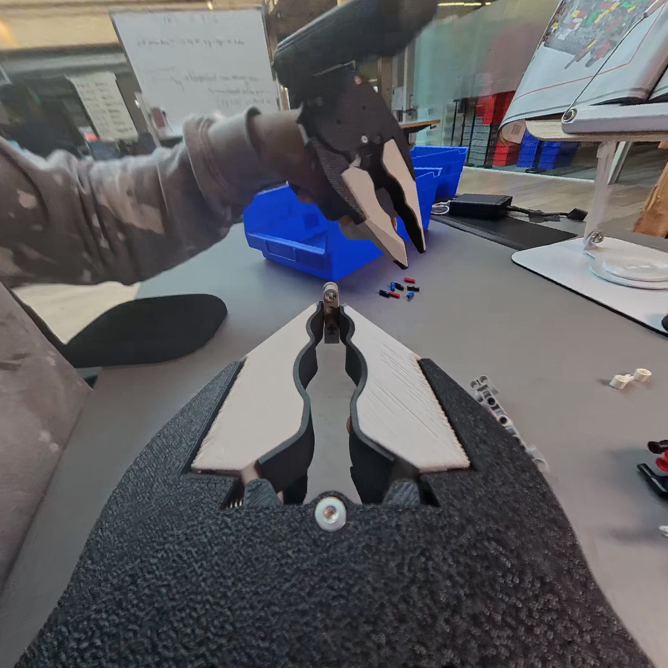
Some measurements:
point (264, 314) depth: 14.4 in
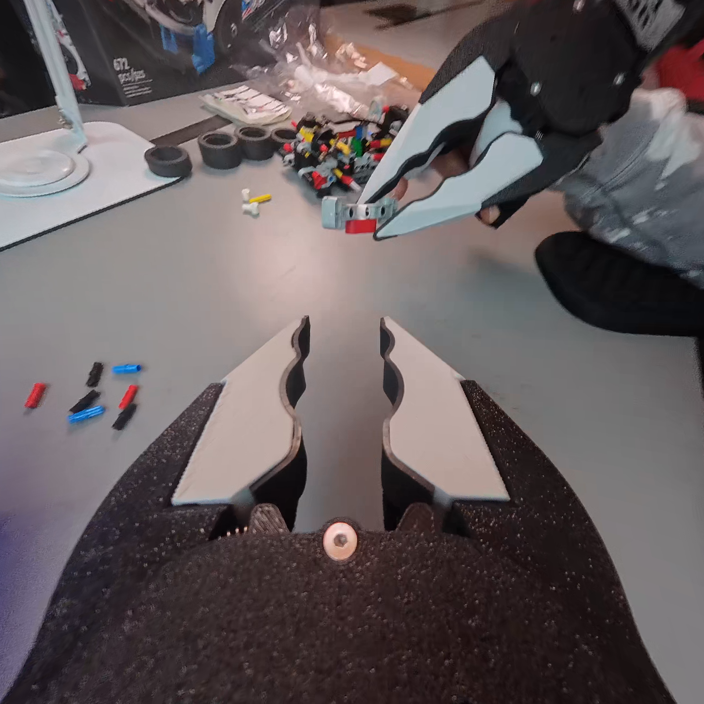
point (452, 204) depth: 6.9 in
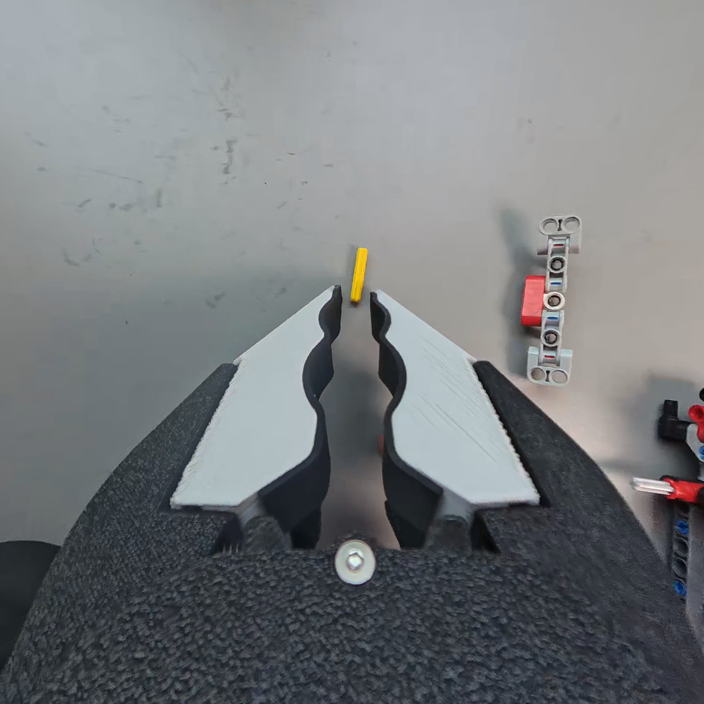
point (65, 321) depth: 5.6 in
